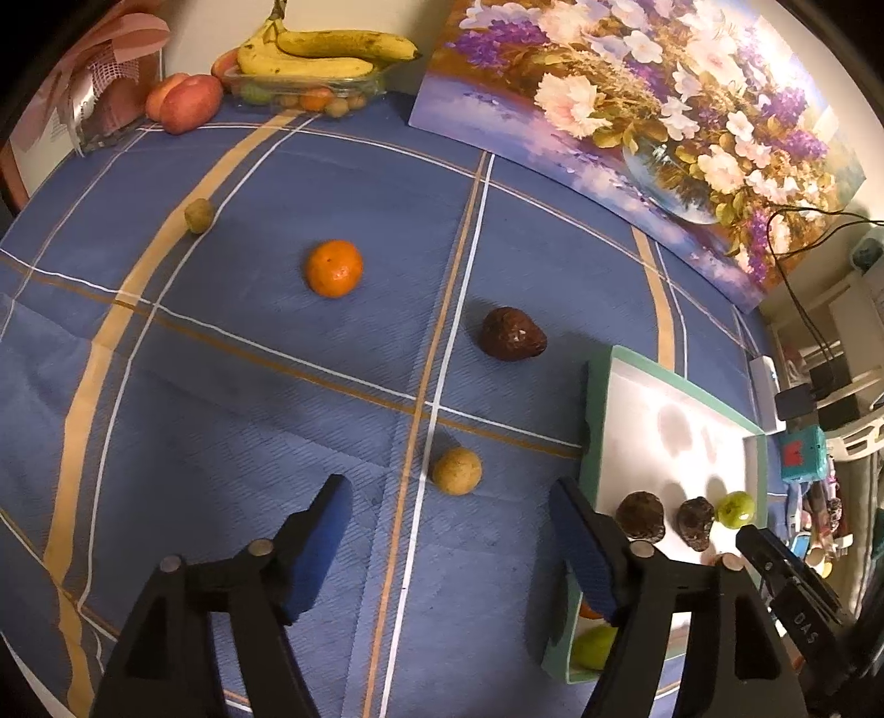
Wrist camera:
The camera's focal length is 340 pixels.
Operator: What sign is the green apple located at (590, 649)'s horizontal offset from centre if rightward counts as positive, positive or negative?
1: negative
2: positive
Robot: 2
Operator: To slide the green apple located at (590, 649) toward the centre of the photo, which side of it should you push on, left or right?
1: left
2: right
Robot: 2
